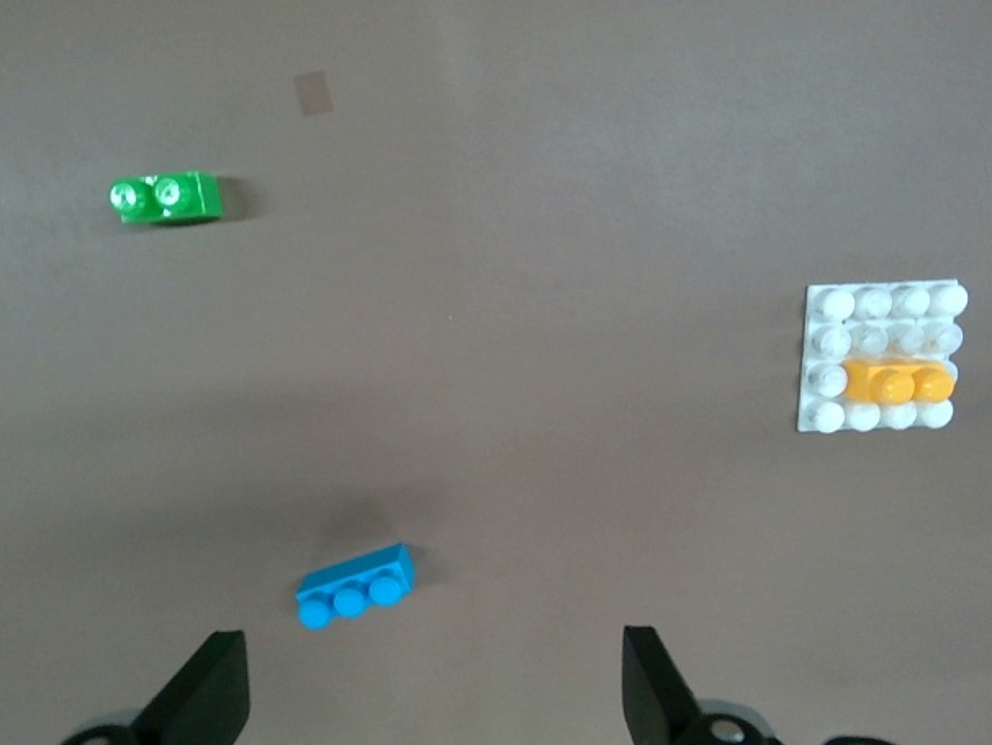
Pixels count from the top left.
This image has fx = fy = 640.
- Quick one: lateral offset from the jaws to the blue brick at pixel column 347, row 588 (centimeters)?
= left by 9.9
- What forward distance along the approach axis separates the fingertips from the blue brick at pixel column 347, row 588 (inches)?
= 13.9
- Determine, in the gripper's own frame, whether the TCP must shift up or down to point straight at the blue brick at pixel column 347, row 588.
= down
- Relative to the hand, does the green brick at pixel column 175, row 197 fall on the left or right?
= left
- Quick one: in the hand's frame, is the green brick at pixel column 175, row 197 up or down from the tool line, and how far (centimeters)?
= up by 18.1
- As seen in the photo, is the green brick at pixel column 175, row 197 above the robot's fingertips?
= yes
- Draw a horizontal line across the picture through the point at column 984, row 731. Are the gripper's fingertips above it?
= yes
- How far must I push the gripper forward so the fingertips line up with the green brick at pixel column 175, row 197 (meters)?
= 0.302
